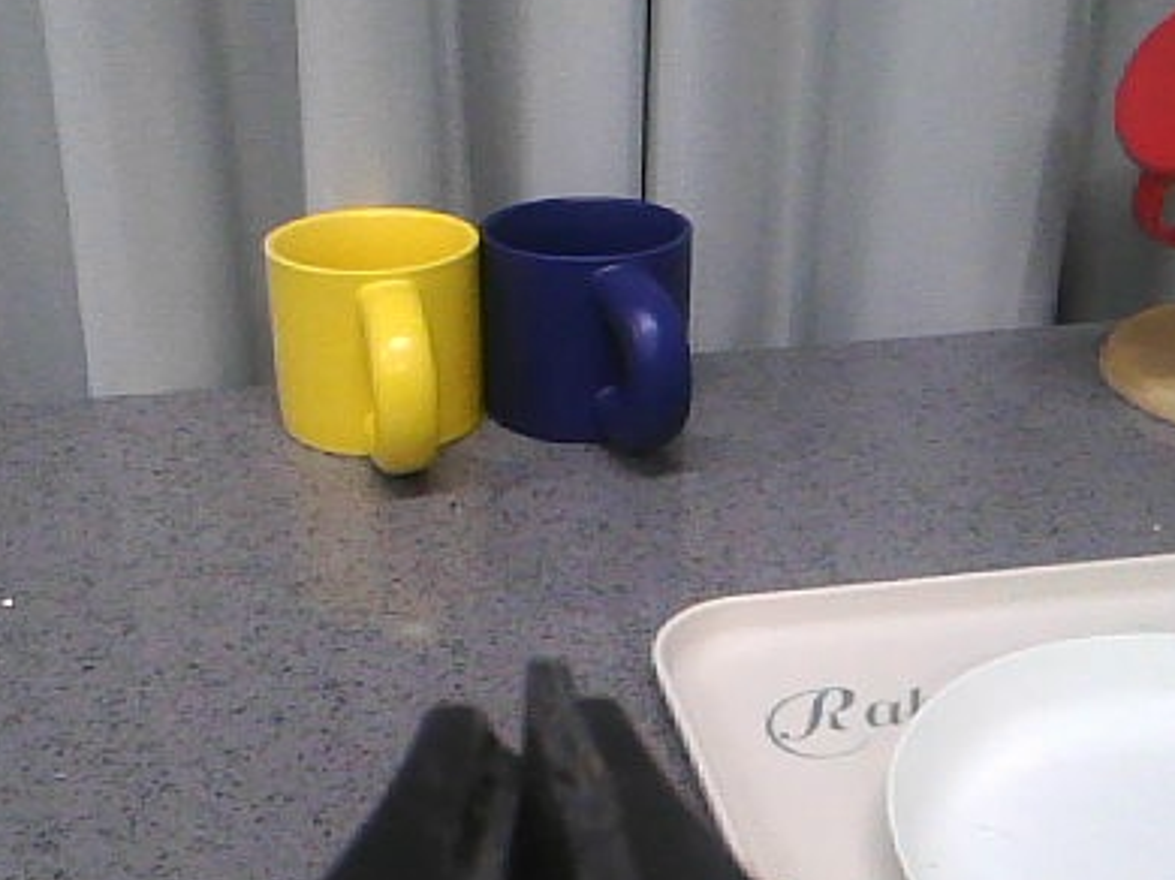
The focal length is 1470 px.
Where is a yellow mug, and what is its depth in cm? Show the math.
Position in the image: (375, 287)
Endpoints: (274, 343), (476, 337)
Size in pixels = √((476 − 274)² + (343 − 337)²) = 202 px
True size ≈ 8.2 cm
Depth = focal length × true size / size in pixels = 1470 × 8.2 / 202 = 59.7 cm
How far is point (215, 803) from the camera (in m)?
0.41
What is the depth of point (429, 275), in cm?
57.3
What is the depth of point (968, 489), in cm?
56.7
